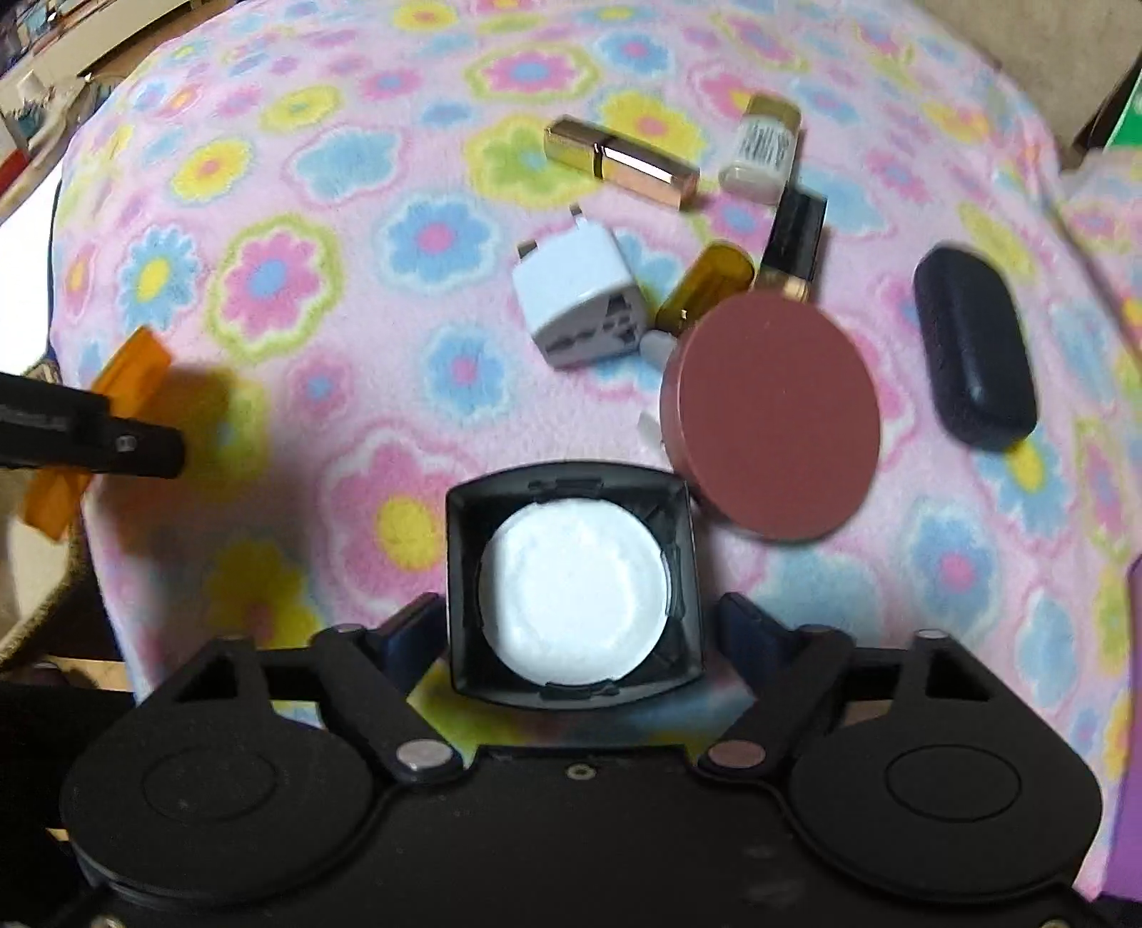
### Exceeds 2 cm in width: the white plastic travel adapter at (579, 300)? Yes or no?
Yes

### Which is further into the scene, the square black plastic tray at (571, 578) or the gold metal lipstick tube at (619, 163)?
The gold metal lipstick tube is farther.

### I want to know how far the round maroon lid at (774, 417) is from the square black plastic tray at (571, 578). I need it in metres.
About 0.072 m.

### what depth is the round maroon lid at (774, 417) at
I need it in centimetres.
I'd say 14.3 cm.

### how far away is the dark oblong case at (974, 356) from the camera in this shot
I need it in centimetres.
It's roughly 15.2 cm from the lens.

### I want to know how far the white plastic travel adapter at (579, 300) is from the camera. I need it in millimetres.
145 mm from the camera.

